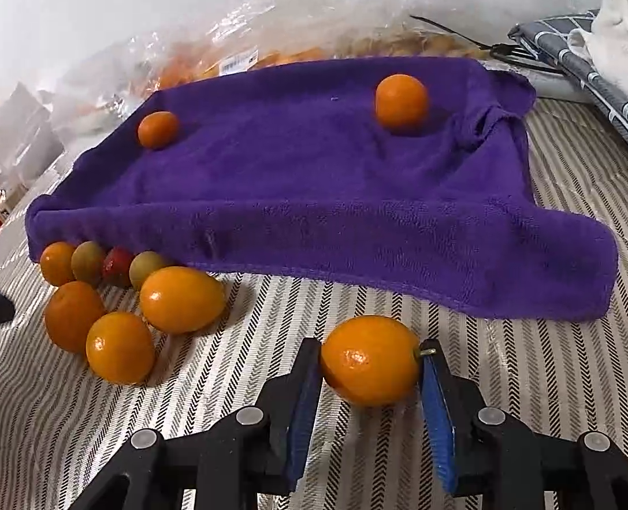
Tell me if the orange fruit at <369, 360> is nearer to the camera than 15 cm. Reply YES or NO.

YES

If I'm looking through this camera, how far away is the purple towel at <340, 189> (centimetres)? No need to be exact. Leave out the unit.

20

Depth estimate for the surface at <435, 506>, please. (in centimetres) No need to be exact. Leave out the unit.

9

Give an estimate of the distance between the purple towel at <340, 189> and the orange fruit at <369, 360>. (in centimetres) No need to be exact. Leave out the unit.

12

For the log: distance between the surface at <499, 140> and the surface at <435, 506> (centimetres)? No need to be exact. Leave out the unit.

17

